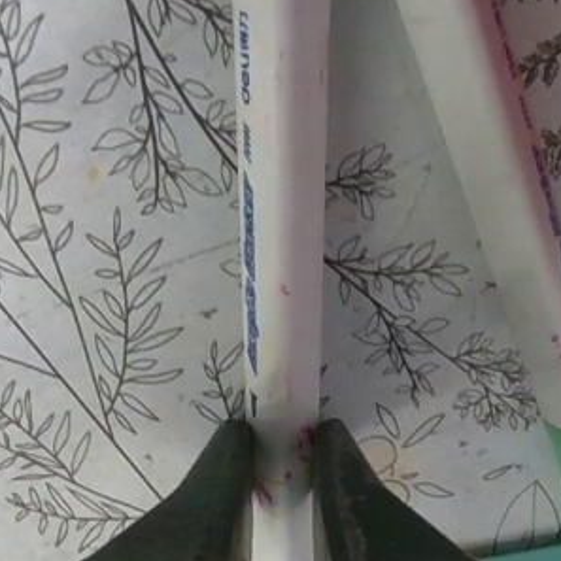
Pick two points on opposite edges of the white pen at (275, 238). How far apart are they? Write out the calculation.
Real span ≈ 1.2 cm
Opposite edges: (242, 238), (322, 238)
Span in the image = 322 − 242 = 80 px
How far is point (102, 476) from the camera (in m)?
0.152
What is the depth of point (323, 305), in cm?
13.9
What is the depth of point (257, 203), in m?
0.119
